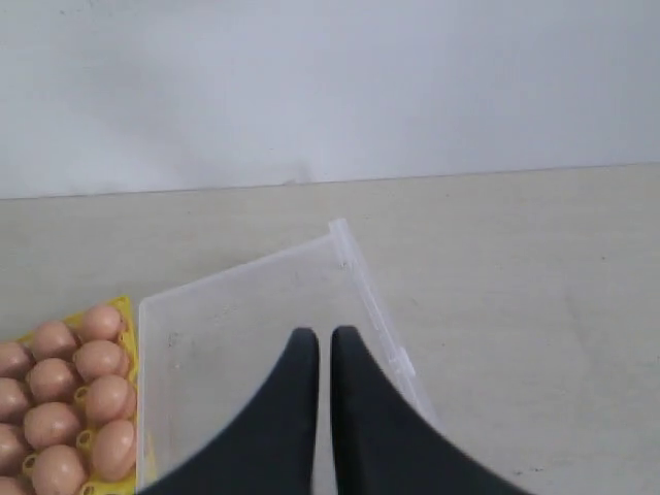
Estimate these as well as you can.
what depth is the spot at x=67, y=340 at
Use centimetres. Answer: Maybe 53.8 centimetres.
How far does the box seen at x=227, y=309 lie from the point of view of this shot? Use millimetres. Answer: Roughly 603 millimetres.
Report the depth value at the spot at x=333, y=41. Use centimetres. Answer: Depth: 58.3 centimetres.
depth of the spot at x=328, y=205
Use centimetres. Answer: 71.1 centimetres, roughly.
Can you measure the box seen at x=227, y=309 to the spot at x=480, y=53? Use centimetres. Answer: Straight line: 41.3 centimetres.
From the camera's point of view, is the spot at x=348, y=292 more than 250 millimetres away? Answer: Yes
